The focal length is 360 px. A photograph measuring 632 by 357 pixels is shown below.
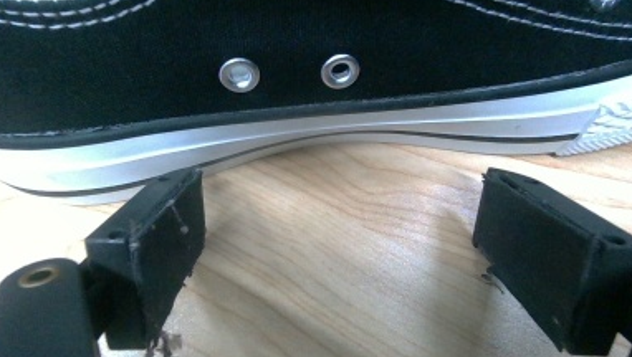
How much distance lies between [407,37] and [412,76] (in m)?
0.01

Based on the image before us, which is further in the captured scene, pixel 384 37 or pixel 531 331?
pixel 531 331

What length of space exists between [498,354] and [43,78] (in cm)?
15.9

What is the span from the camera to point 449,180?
14.4 centimetres

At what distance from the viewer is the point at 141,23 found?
0.08 metres

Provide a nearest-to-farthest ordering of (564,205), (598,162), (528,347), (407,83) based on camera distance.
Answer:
1. (564,205)
2. (407,83)
3. (528,347)
4. (598,162)

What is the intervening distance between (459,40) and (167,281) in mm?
89

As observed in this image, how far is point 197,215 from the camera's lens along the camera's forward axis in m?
0.09

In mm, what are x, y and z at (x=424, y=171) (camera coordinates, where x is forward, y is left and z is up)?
(145, -43, 3)

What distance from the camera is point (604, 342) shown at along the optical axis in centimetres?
7.2

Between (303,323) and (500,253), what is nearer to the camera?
(500,253)

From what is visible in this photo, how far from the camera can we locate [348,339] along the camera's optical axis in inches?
4.86

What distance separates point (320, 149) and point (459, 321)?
83 mm

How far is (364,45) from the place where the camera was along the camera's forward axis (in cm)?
8.7

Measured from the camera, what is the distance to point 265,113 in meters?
0.10

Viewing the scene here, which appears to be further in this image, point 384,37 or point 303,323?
point 303,323

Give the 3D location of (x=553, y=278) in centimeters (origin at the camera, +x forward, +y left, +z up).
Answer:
(7.5, -4.9, -2.1)

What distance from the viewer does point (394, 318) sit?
12.6 centimetres

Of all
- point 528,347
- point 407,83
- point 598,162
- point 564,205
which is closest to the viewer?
point 564,205

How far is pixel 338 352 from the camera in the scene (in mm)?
122

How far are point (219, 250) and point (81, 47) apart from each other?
0.08 metres

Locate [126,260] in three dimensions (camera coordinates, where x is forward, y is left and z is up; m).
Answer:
(0.064, 0.035, -0.015)
